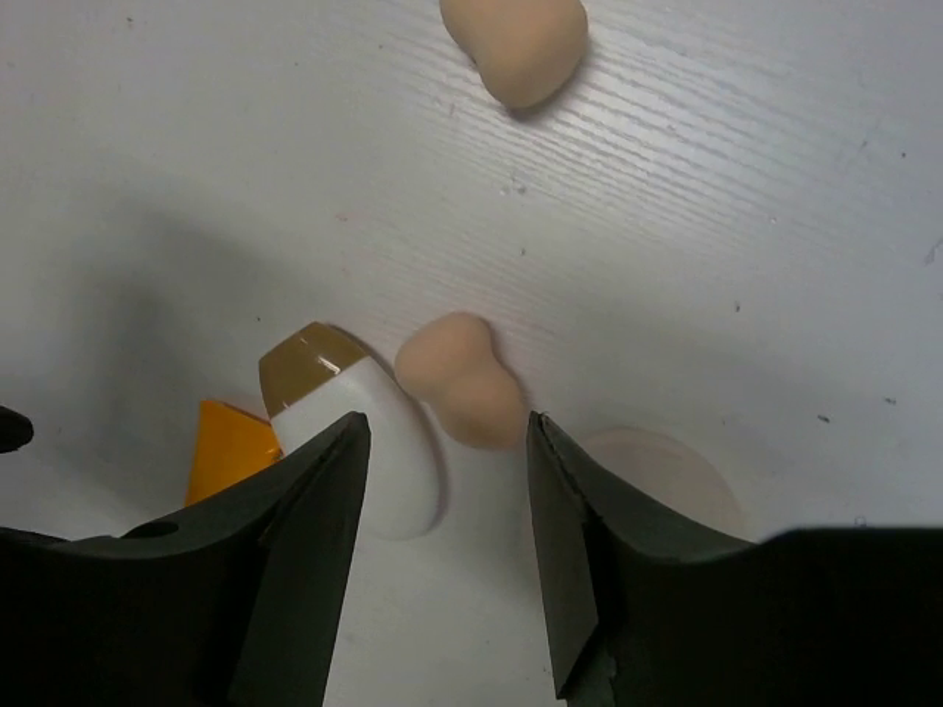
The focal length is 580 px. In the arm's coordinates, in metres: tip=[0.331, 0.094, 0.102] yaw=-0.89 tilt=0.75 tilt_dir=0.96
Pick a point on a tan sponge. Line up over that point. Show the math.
Tan sponge: at (460, 379)
Going straight down, the gripper lands at: (500, 377)
Error right in the picture ≈ -0.012 m
Error up in the picture ≈ 0.001 m
Picture right, in the arm's axes = (cos(yaw), sin(yaw)) = (cos(-0.89), sin(-0.89)) = (0.629, -0.777)
Picture up, in the arm's axes = (-sin(yaw), cos(yaw)) = (0.777, 0.629)
Move = error right × picture right + error up × picture up = -0.012 × (0.629, -0.777) + 0.001 × (0.777, 0.629) = (-0.007, 0.010) m
Goal = tip + move = (0.331, 0.094) + (-0.007, 0.010) = (0.324, 0.104) m
Distance to move = √((-0.007)² + 0.010²) = 0.012 m
Lined up already (within 0.02 m)? 0.012 < 0.02, so yes
